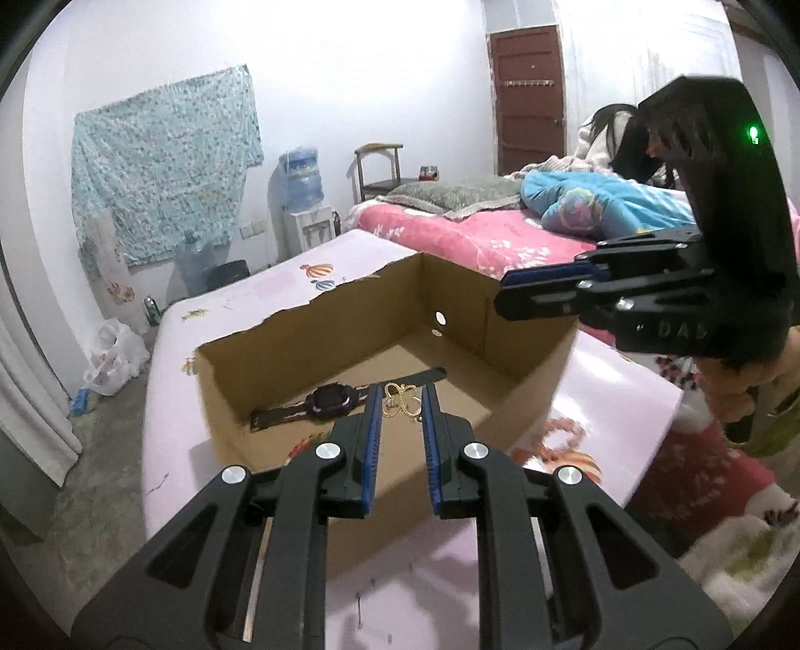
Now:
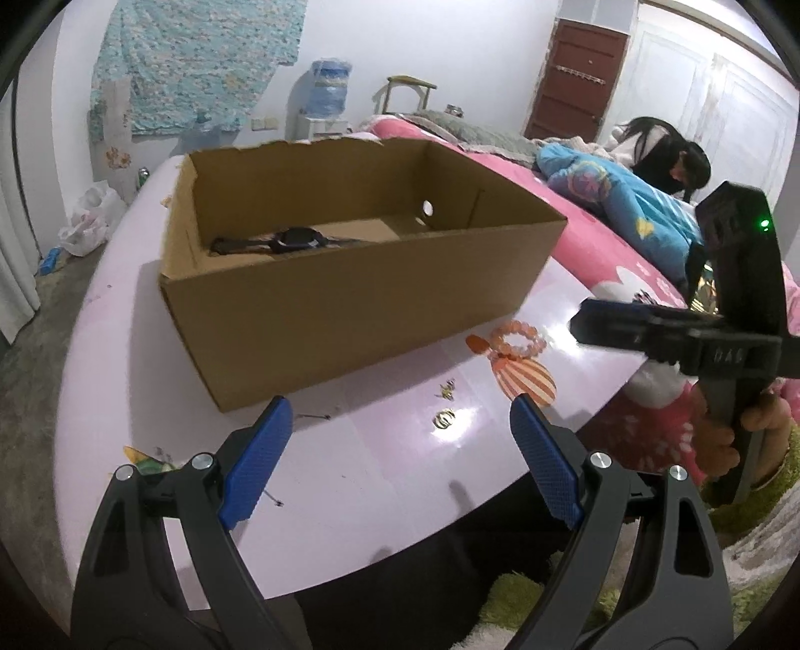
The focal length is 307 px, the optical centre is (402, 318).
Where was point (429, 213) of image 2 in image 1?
[443, 322]
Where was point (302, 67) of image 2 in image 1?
[271, 164]
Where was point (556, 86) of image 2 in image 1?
[510, 103]
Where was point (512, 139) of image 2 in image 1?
[492, 185]
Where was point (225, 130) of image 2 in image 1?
[217, 245]
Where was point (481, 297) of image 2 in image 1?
[516, 424]
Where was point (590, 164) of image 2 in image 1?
[576, 192]
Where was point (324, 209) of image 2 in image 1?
[344, 354]
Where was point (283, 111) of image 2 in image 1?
[266, 212]
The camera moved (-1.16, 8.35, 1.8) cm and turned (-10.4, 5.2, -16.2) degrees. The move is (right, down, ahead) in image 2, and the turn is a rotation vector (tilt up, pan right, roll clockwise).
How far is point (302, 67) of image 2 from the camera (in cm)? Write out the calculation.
Match in image 1: (271, 164)
Lens distortion: too large to triangulate
Depth ≈ 138.4 cm
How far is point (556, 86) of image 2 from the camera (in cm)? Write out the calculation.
Match in image 1: (510, 103)
Lens distortion: too large to triangulate
Depth ≈ 206.7 cm
